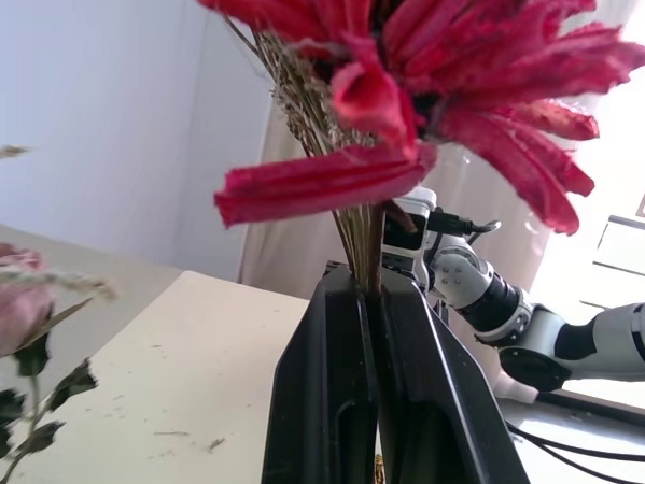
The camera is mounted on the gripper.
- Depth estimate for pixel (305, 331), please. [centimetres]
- 7.1cm.
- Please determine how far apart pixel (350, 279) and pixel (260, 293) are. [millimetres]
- 705mm.
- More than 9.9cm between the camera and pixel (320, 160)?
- No.
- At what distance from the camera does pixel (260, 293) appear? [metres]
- 0.771m.
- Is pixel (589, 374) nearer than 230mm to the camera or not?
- No.
